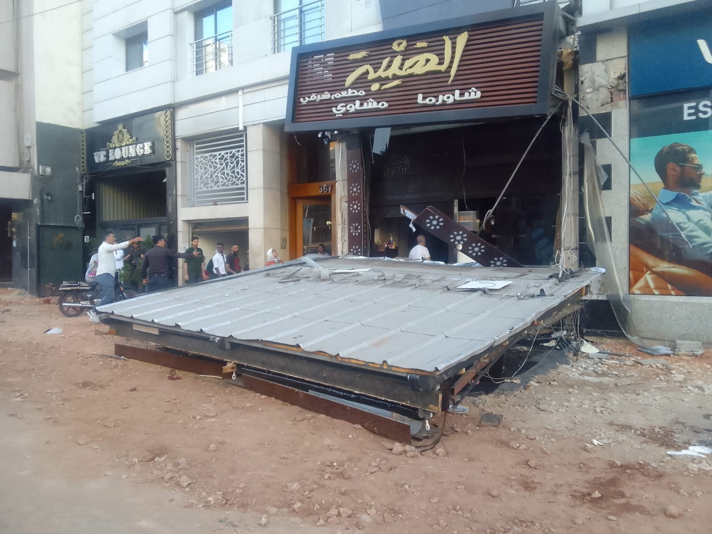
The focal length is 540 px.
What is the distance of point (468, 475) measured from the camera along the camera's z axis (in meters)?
3.78

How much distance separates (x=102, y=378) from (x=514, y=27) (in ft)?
24.9

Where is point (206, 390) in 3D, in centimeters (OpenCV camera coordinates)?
(-159, 132, 577)

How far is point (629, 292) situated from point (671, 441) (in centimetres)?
420

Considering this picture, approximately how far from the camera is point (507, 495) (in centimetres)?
348

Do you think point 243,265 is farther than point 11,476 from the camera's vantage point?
Yes

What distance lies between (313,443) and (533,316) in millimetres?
2001

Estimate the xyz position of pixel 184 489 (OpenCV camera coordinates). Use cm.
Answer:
(-113, 146, 354)

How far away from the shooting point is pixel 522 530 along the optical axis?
10.0 feet

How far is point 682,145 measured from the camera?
7836 mm

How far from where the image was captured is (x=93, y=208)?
1730cm

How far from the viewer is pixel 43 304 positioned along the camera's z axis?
47.9ft

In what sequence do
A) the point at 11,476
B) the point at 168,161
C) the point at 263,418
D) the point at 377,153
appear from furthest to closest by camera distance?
1. the point at 168,161
2. the point at 377,153
3. the point at 263,418
4. the point at 11,476

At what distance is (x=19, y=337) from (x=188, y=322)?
573 cm

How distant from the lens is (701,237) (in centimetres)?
772

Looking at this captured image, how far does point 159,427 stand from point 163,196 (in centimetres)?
1414

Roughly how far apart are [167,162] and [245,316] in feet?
34.1

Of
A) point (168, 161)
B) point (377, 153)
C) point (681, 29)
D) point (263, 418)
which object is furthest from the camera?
point (168, 161)

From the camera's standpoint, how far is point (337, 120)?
989cm

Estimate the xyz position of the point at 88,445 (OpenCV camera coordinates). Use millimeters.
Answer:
(-2122, 1419, 4285)

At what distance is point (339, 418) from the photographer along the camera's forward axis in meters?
4.68

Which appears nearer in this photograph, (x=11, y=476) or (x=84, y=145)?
(x=11, y=476)

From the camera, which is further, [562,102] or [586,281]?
[562,102]
